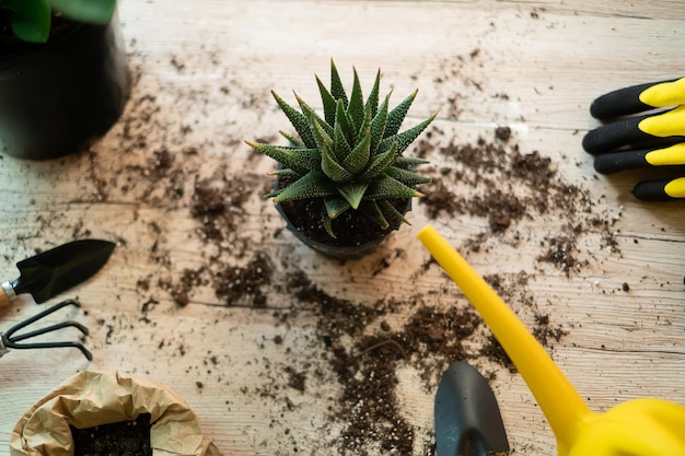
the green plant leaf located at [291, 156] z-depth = 575 millimetres
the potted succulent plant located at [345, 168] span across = 115 millimetres
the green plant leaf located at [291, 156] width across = 12 millimetres
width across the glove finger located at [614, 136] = 18 millimetres
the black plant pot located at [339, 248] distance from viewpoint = 617 millimetres
